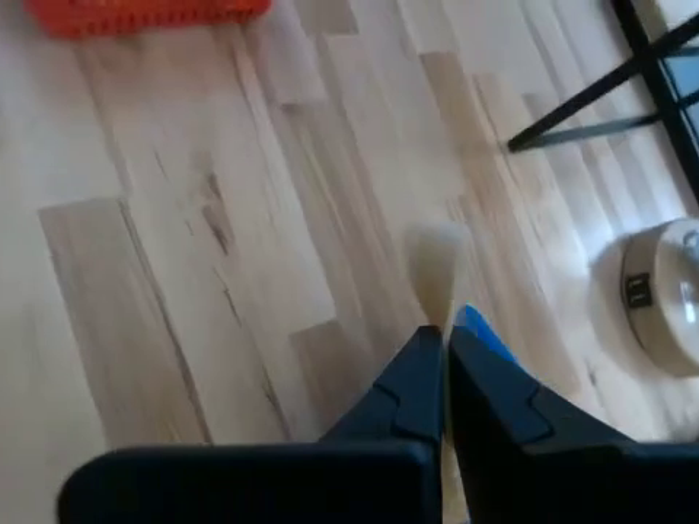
the spot at pixel <328, 169> compared to the spot at pixel <599, 214>, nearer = the spot at pixel <328, 169>
est. distance the spot at pixel <358, 136> to the spot at pixel <176, 194> = 0.124 meters
farther one between the spot at pixel <673, 299> and the spot at pixel <6, 427> = the spot at pixel <673, 299>
the spot at pixel <358, 136> distance from viewpoint = 0.327 meters
the spot at pixel <300, 189> depth from viewpoint = 0.302 meters
